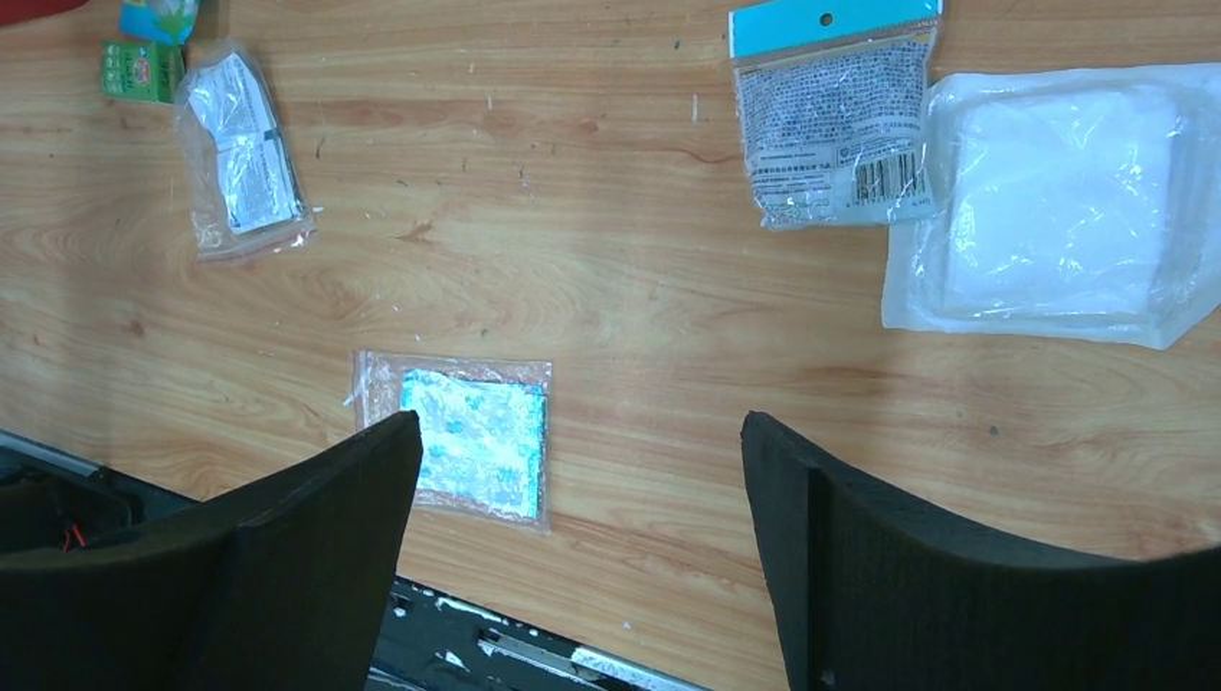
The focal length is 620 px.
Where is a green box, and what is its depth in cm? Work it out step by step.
Pixel: (141, 65)
Endpoints: (139, 99), (145, 43)
Apparent size = sqrt((145 - 139)**2 + (99 - 43)**2) = 56 px
True size ~ 3.3 cm
Distance from the camera = focal length * true size / apparent size = 620 * 3.3 / 56 = 36.5 cm
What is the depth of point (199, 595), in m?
0.068
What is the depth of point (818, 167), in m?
0.238
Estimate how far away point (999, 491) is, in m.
0.240
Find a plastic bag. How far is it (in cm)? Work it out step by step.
Pixel: (828, 56)
Endpoints: (739, 115), (920, 115)
Apparent size = 920 - 739 = 181 px
True size ~ 6.8 cm
Distance from the camera = focal length * true size / apparent size = 620 * 6.8 / 181 = 23.3 cm
